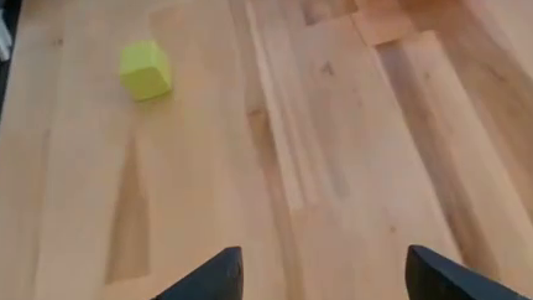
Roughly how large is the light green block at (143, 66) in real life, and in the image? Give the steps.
True size ≈ 4.1 cm
Opposite edges: (137, 42), (151, 97)
Size in pixels = √((151 - 137)² + (97 - 42)²) = 57 px
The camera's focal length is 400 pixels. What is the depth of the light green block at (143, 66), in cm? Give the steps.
Depth = focal length × true size / size in pixels = 400 × 4.1 / 57 = 28.8 cm
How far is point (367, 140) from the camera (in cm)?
26.4
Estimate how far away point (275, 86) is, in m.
0.299
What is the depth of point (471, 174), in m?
0.241
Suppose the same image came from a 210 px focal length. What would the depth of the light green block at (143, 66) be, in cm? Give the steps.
Depth = focal length × true size / size in pixels = 210 × 4.1 / 57 = 15.1 cm
